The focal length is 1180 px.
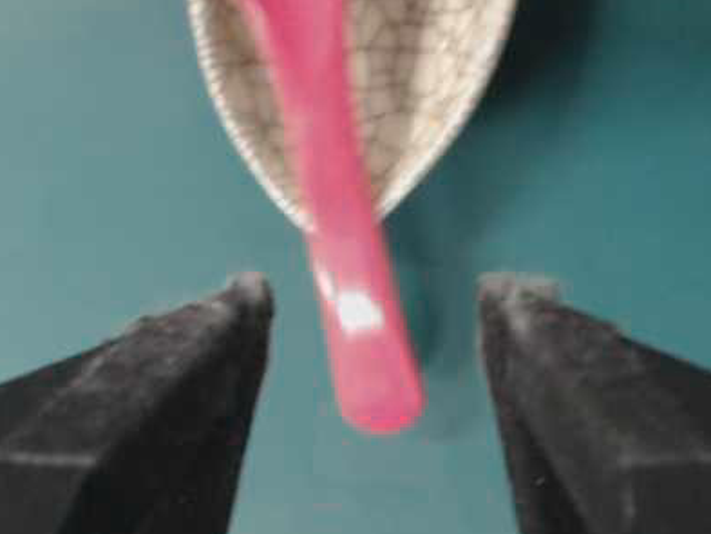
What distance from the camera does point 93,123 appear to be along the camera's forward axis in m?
0.25

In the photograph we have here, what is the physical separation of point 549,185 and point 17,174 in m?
0.11

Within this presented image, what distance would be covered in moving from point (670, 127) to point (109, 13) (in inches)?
4.66

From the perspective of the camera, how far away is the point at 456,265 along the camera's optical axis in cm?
24.4

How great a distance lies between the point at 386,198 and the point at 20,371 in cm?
9.5

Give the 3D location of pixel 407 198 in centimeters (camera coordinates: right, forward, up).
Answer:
(1.1, 24.4, 1.4)

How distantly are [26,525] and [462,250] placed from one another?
171 millimetres

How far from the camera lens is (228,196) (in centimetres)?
24.9

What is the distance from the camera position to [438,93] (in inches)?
8.80

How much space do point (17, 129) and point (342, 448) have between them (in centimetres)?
9.7

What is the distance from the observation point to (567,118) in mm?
237

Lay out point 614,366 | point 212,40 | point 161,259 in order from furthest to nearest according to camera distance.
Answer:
point 161,259
point 212,40
point 614,366

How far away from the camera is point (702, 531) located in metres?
0.08

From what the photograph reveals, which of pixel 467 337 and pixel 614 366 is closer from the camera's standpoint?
pixel 614 366

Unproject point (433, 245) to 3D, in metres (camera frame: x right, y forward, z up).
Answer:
(0.016, 0.244, 0.005)

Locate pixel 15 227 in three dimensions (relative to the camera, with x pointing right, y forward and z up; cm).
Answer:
(-7.3, 25.6, 0.9)

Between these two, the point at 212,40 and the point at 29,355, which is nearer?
the point at 212,40

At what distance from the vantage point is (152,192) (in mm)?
251

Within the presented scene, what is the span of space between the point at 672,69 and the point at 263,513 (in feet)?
0.42

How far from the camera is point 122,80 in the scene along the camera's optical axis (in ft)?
0.82

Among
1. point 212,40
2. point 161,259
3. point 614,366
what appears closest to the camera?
point 614,366

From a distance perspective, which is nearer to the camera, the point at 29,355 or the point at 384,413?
the point at 384,413

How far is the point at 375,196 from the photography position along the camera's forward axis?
8.77 inches
